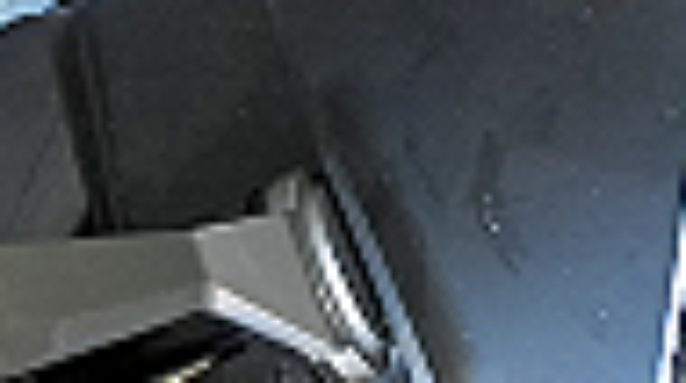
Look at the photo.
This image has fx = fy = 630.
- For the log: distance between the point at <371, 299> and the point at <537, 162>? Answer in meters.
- About 0.128 m
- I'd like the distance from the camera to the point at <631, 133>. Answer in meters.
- About 0.378 m
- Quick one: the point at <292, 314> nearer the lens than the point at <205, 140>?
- Yes
